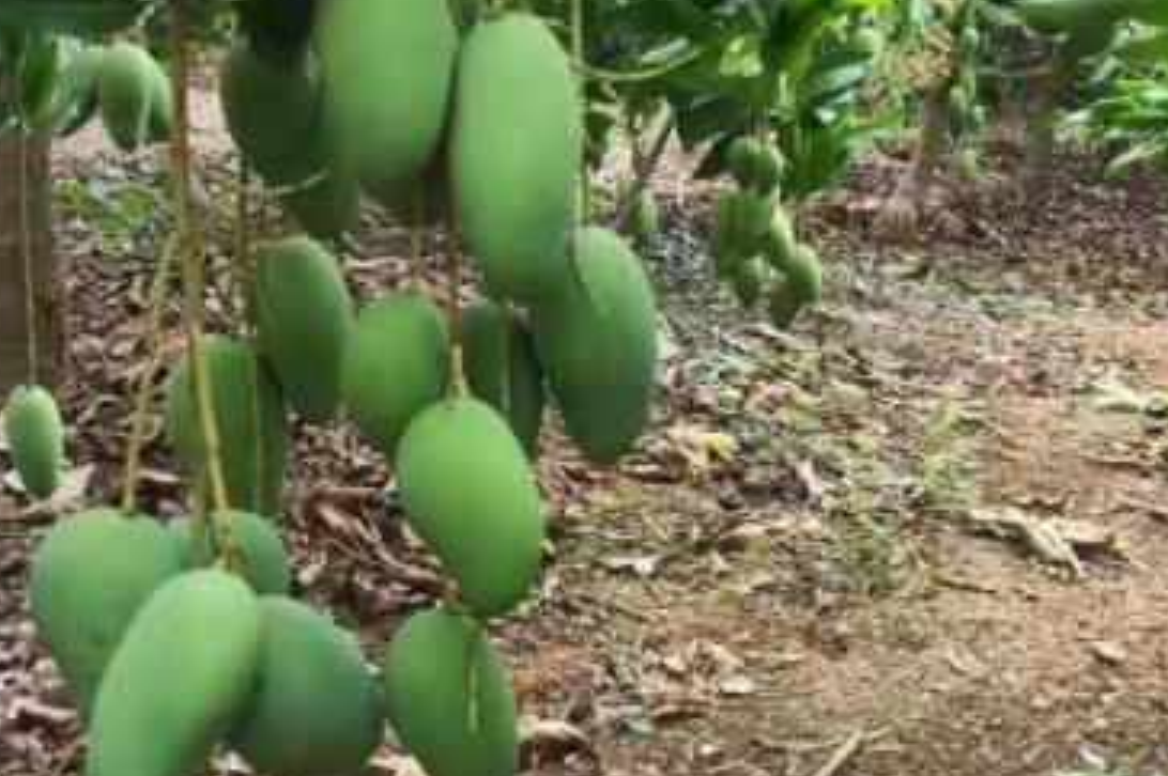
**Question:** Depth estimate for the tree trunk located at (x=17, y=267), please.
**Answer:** 12 feet

